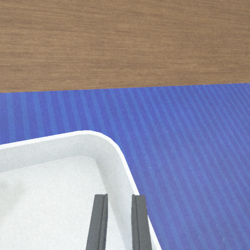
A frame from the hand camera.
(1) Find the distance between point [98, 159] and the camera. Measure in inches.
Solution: The depth is 11.3 in.
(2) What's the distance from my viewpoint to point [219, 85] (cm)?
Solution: I'd estimate 47.9 cm.
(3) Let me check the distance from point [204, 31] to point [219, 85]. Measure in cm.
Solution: roughly 238.8 cm
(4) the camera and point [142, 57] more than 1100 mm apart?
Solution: Yes
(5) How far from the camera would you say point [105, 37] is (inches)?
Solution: 75.1 in, roughly.
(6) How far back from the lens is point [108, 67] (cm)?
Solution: 171.8 cm, roughly.
